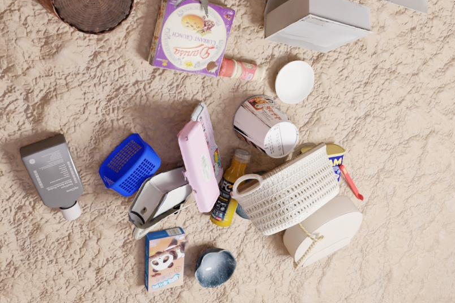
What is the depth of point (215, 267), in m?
1.26
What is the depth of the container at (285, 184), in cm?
117.6
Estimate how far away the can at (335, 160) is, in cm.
133.1
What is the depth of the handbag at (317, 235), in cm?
136.8
